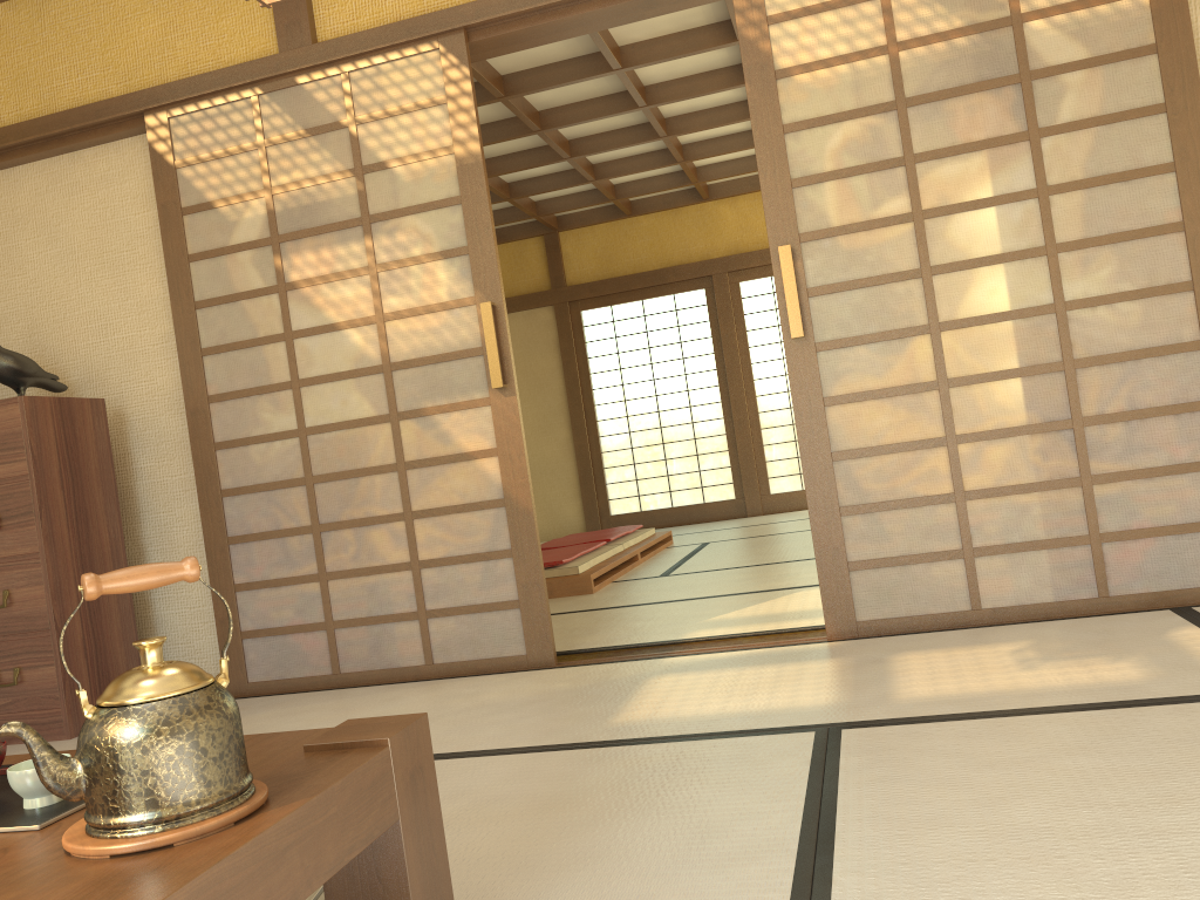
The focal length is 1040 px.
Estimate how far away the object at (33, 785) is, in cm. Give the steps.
Opposite edges: (13, 764), (45, 806)
Physical span: about 6.8 cm
Span in pixels = sqrt((45 - 13)^2 + (806 - 764)^2) = 53 px
Distance = focal length * physical span / span in pixels = 1040 * 6.8 / 53 = 133.4 cm
